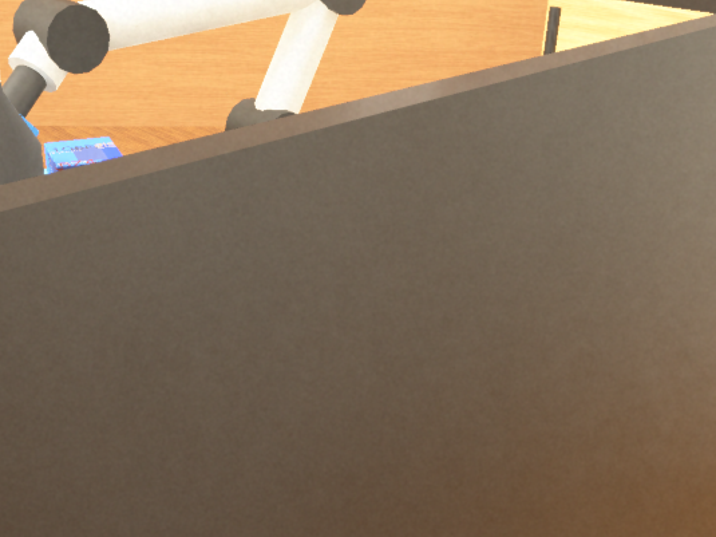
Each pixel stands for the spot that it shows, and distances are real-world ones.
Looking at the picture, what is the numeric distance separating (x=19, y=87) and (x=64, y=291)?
35.82 inches

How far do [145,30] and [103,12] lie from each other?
0.191 ft

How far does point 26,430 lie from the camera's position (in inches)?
11.59

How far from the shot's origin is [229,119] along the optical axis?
136.6cm

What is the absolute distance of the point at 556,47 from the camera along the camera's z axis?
2.038 meters

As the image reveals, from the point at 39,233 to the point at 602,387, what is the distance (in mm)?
465

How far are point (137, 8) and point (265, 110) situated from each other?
0.802 ft

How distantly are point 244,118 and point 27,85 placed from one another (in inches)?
13.23

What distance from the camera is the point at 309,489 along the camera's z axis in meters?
0.423

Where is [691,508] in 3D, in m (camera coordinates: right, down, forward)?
(0.335, 0.241, 0.917)

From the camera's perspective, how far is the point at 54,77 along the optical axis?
44.29 inches

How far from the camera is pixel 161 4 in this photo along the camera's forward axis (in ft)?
3.917

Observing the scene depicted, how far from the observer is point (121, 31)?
1172 mm

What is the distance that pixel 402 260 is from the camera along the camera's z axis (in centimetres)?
41.4

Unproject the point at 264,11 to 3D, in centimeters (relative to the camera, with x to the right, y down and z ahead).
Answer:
(-13.3, -36.5, 128.3)

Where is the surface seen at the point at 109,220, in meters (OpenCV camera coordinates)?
(-0.080, -0.016, 0.290)

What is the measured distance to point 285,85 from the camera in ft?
4.378
